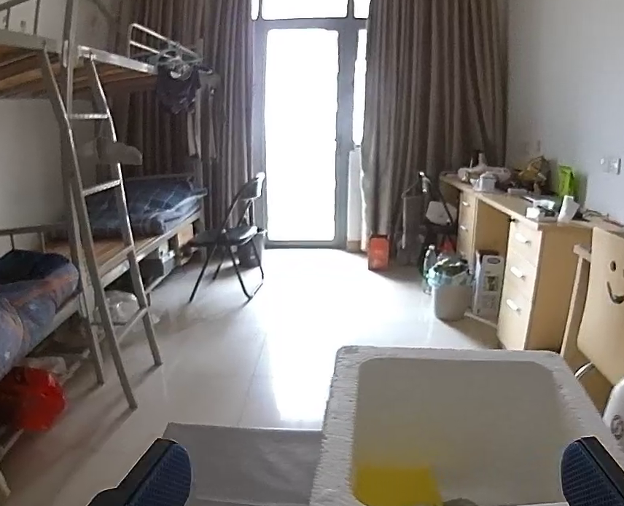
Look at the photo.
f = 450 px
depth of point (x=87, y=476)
128.7 centimetres
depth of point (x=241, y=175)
367.1 centimetres
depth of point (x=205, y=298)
289.8 centimetres
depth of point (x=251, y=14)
338.3 centimetres
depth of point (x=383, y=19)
332.7 centimetres
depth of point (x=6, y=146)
234.5 centimetres
